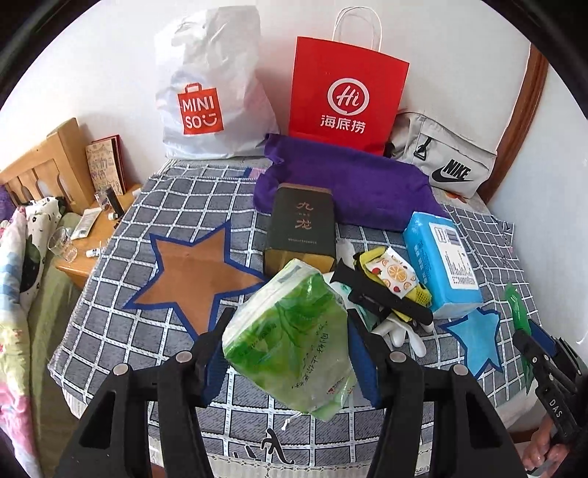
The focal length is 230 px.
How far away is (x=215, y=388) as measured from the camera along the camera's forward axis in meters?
0.070

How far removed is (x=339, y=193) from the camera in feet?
1.287

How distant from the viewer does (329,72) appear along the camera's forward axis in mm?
323

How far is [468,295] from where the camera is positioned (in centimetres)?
22.8

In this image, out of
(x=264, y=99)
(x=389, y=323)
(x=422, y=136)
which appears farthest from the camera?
(x=422, y=136)

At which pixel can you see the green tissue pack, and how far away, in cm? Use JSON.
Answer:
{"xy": [290, 338], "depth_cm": 8.9}

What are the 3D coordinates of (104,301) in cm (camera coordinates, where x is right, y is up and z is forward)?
(-24.7, -6.1, 22.2)

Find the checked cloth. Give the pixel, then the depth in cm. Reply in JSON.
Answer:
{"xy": [121, 342], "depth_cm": 20.0}

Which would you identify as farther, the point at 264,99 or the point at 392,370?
the point at 264,99

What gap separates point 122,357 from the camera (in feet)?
0.625

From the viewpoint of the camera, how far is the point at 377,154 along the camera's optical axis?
456 millimetres

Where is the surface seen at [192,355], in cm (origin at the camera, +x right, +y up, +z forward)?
(-3.6, -3.7, 7.3)

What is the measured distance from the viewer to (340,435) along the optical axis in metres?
0.175

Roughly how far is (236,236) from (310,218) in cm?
11.4

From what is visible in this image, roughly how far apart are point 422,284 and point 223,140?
412mm

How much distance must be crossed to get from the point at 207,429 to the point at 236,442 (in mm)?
33

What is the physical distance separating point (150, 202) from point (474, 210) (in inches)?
30.18

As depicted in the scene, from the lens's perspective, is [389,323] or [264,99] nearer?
[389,323]

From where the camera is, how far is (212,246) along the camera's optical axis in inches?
11.82
